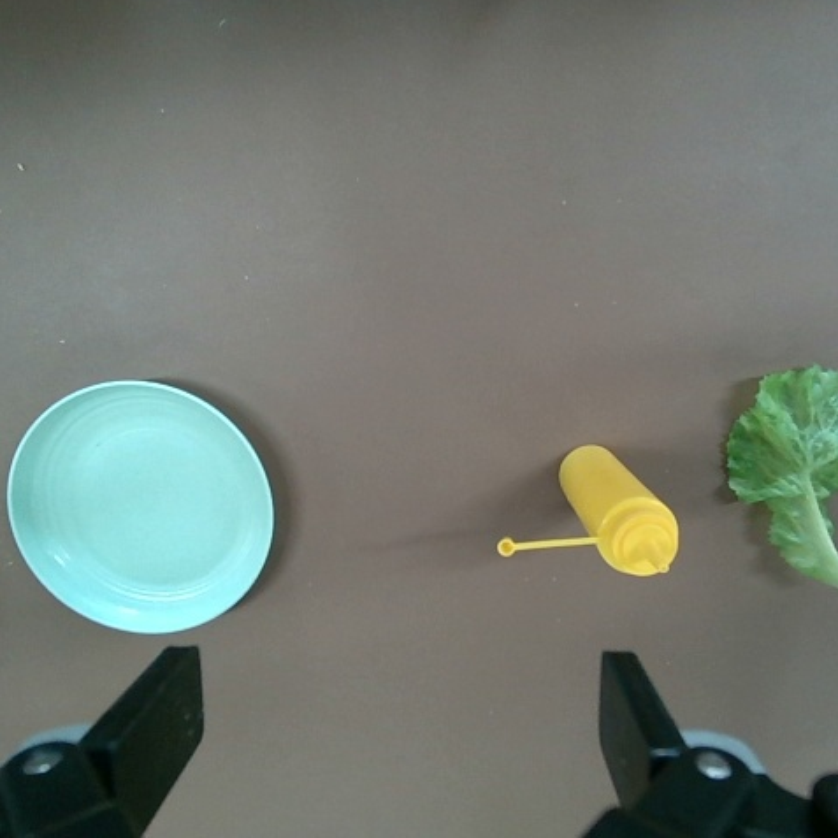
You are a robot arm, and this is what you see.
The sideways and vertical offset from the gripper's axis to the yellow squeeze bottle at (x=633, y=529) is 116 millimeters right and 28 millimeters down.
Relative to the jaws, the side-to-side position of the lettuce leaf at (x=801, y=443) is 276 millimeters right.
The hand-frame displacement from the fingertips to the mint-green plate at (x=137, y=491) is 229 millimeters left, 38 millimeters down and 361 millimeters forward.
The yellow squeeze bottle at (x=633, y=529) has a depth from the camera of 385 millimeters.
